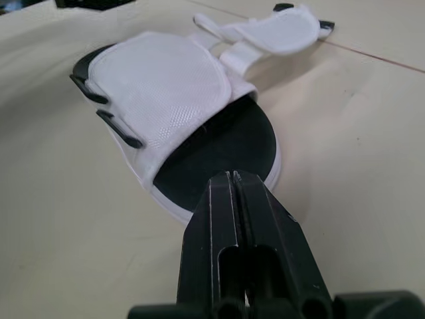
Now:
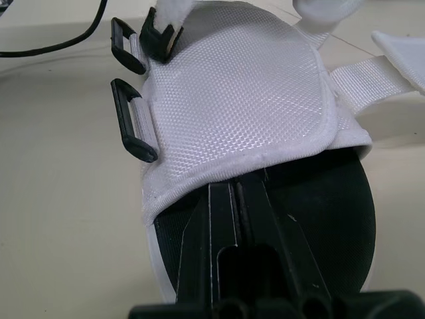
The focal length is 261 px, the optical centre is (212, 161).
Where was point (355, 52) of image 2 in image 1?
hidden
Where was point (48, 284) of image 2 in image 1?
[87, 220]
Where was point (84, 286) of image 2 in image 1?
[106, 215]
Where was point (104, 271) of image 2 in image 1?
[114, 206]
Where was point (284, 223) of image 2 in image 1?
on the gripper
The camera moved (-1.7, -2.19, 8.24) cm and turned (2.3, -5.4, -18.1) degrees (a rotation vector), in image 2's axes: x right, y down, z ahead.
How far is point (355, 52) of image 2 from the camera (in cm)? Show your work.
Match in image 1: hidden, so can't triangulate
Depth by eye ≈ 23.1 cm
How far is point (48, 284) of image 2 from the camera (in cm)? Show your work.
Match in image 1: (87, 220)
Lens distortion: small
Without the rotation = (87, 220) rotated by (-2.3, 5.4, 18.1) degrees = (102, 192)
Parallax in y = 192 - 284 = -92 px
Pixels from centre = 192 - 161 = 31 px
Depth = (focal length * move down - pixels from centre * move ahead) / parallax = (261 * (-2.19) - 31 * 8.24) / (-92) = (-571.59 - 255.44) / (-92) = -827.03 / (-92) = 9.0 cm
